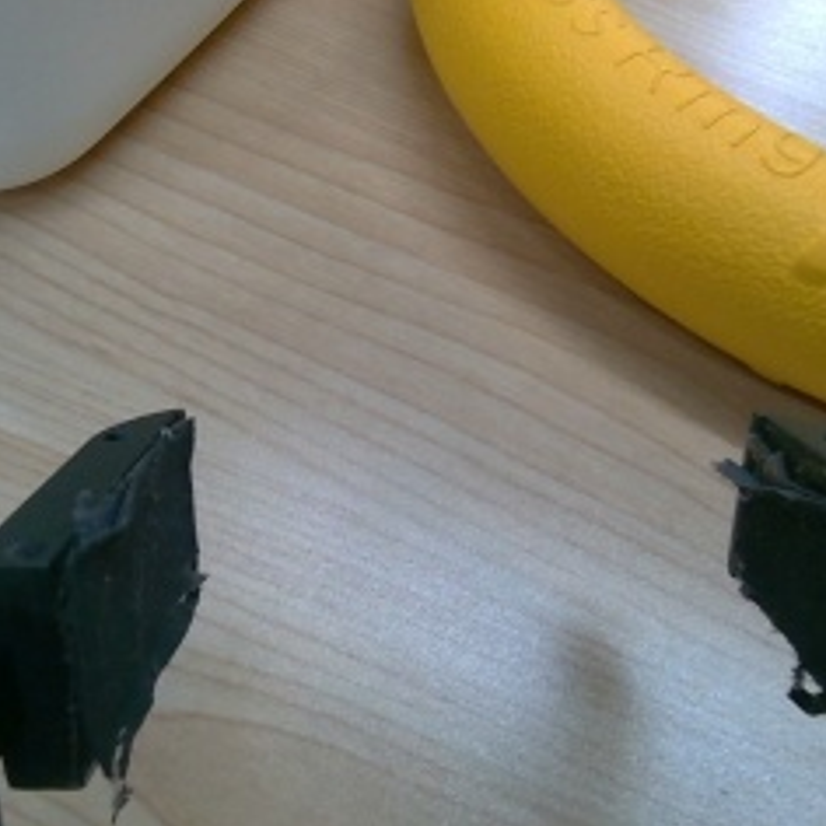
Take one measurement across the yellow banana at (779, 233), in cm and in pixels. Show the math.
Physical span ~ 3.8 cm
Opposite edges: (722, 349), (822, 148)
Apparent span = sqrt((822 - 722)**2 + (349 - 148)**2) = 225 px
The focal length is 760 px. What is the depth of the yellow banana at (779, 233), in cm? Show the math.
Distance from the camera = focal length * physical span / apparent span = 760 * 3.8 / 225 = 12.8 cm
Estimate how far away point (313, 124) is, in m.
0.190
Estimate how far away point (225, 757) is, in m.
0.119
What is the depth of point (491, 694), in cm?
12.5
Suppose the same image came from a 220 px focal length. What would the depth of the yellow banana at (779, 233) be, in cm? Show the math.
Distance from the camera = focal length * physical span / apparent span = 220 * 3.8 / 225 = 3.7 cm
